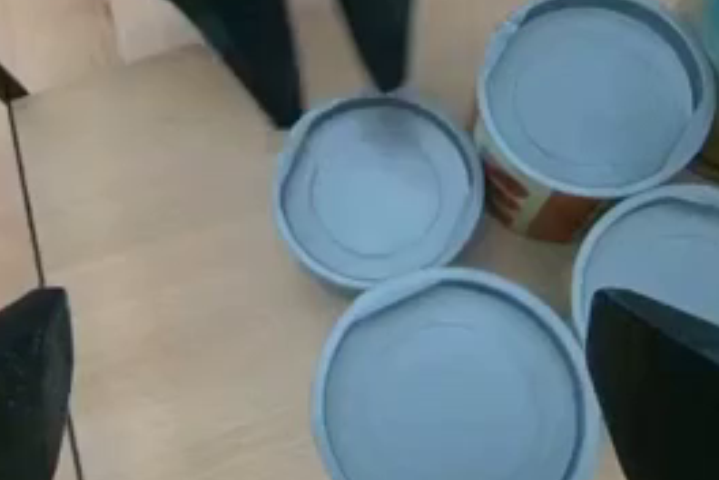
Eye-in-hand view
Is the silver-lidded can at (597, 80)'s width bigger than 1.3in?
yep

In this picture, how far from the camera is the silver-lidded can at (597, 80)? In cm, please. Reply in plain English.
The range from the camera to the silver-lidded can at (597, 80) is 25.8cm.

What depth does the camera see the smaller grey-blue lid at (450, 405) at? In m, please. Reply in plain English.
Looking through the camera, the smaller grey-blue lid at (450, 405) is about 0.208m away.

